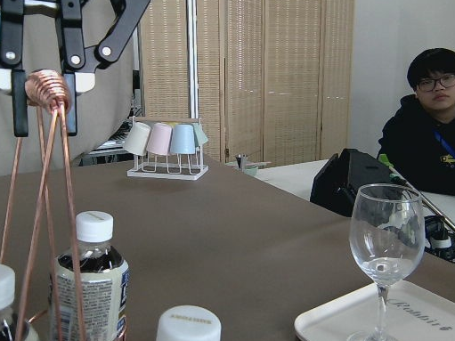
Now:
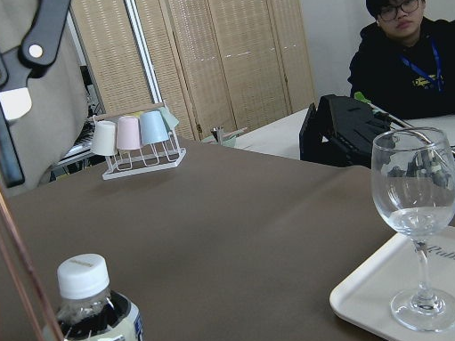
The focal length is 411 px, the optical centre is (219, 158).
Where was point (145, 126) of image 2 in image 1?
[176, 137]
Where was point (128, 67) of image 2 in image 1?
[176, 80]
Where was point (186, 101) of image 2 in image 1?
[221, 124]
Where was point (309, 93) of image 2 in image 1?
[341, 145]
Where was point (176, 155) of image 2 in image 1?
[198, 170]
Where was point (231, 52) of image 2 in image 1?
[274, 89]
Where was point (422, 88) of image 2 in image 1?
[448, 166]
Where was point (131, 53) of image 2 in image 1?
[181, 69]
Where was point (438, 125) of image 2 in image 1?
[453, 203]
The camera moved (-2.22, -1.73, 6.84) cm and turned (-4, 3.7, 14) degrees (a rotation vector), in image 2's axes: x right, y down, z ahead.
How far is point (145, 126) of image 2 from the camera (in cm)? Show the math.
In image 1: (176, 137)
Lens distortion: small
Without the rotation = (176, 137) rotated by (4, -3.7, -14) degrees = (142, 123)
Disparity in x = 142 - 145 = -3 px, too small to triangulate
Depth by eye: about 111.8 cm
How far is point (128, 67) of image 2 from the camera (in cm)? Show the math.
In image 1: (176, 80)
Lens distortion: small
Without the rotation = (176, 80) rotated by (4, -3.7, -14) degrees = (127, 66)
Disparity in x = 127 - 128 = -1 px, too small to triangulate
Depth by eye: about 189.1 cm
